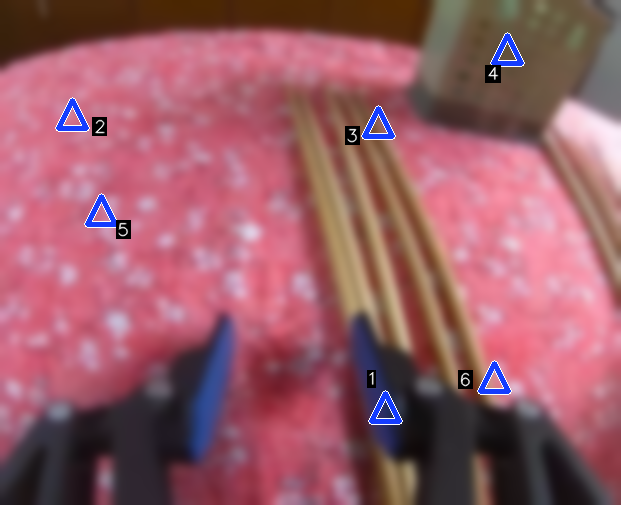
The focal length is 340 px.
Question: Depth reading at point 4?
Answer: It's about 17.5 cm away.

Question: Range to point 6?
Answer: Depth: 13.2 cm.

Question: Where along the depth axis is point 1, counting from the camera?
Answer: It's about 7.7 cm away.

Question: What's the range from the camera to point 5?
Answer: Approximately 15.4 cm.

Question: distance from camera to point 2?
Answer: About 19.9 cm.

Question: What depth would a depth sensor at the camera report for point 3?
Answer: Close to 21.7 cm.

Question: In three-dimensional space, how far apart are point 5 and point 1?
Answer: approx 16.1 cm

